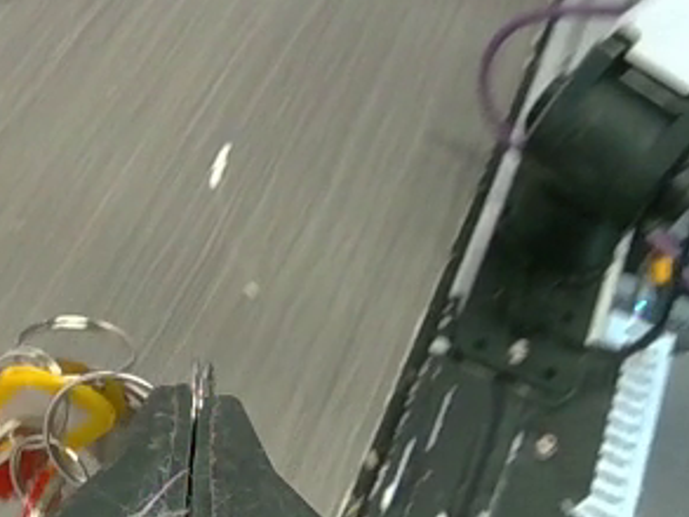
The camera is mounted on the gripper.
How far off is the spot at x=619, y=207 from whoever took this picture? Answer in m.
0.468

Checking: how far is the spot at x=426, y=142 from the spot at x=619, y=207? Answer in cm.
17.7

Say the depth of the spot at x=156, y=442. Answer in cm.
11.3

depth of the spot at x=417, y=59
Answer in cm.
65.9

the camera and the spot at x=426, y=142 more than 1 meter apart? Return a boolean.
false

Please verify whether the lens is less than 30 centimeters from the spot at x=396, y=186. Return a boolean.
false

